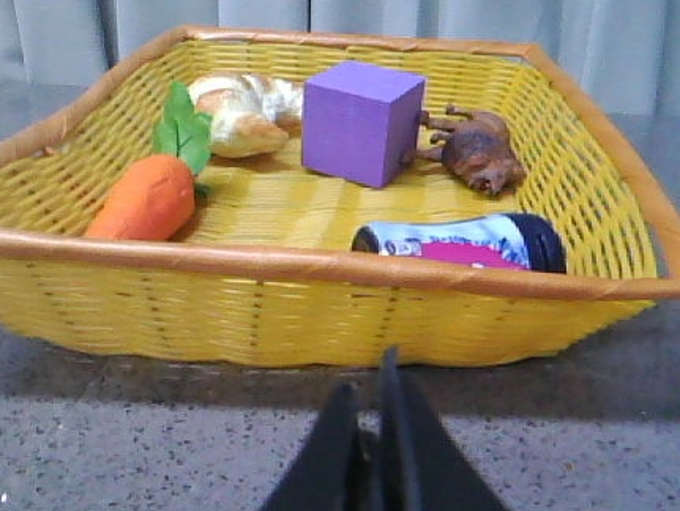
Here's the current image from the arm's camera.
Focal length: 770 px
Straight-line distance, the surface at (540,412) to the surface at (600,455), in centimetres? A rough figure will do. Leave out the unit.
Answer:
3
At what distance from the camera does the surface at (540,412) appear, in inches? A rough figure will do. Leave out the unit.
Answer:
11
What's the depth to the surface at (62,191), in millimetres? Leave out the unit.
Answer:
382
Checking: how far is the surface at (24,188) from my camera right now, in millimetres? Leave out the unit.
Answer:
354
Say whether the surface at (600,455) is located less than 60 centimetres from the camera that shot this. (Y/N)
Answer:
Y
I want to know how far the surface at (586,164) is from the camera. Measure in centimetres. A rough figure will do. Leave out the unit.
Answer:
39
